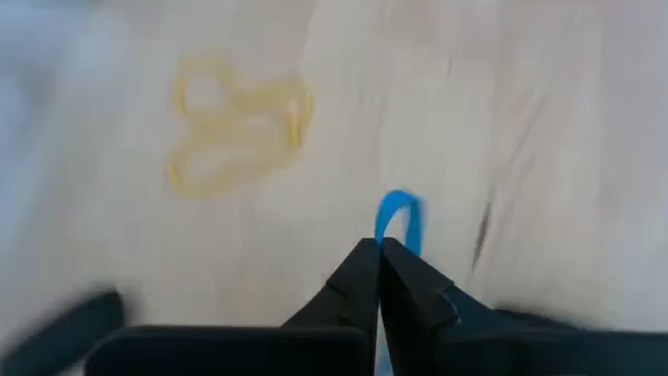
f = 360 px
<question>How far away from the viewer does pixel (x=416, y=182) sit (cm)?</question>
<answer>~15.6 cm</answer>
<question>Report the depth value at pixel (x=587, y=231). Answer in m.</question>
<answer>~0.138 m</answer>
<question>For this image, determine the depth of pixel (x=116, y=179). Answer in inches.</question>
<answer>~7.2 in</answer>
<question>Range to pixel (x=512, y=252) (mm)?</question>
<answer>~140 mm</answer>
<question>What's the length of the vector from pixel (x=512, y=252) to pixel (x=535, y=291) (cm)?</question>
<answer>~1.6 cm</answer>
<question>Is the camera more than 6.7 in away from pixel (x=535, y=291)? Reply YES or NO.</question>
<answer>NO</answer>
